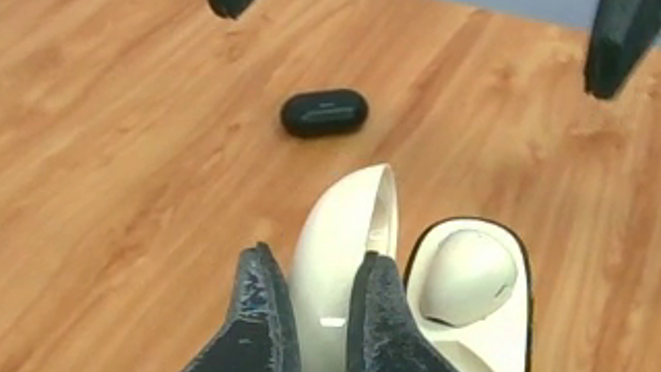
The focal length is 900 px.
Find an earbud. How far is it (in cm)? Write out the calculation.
Pixel: (471, 282)
Edges: (430, 266), (510, 295)
Size in the image = √((510 - 430)² + (295 - 266)²) = 85 px
Real size ≈ 1.4 cm
Distance = focal length · real size / size in the image = 900 · 1.4 / 85 = 14.8 cm
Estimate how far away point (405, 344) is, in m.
0.103
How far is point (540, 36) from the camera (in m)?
0.793
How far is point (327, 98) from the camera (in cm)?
67.5
